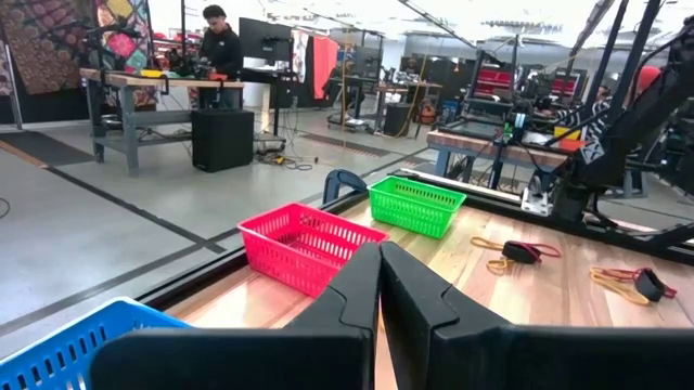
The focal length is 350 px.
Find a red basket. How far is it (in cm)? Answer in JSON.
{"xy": [307, 260], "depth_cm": 36.7}
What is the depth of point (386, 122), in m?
5.534
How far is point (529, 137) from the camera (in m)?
1.774
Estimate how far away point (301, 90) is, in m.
5.289
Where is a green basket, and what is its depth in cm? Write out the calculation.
Location: (413, 205)
Edge pixels: (369, 194), (453, 217)
Apparent size = √((453 - 369)² + (217 - 194)²) = 87 px
True size ≈ 14.2 cm
Distance = focal length × true size / apparent size = 350 × 14.2 / 87 = 57.1 cm
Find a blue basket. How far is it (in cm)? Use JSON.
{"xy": [49, 366], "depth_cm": 22.5}
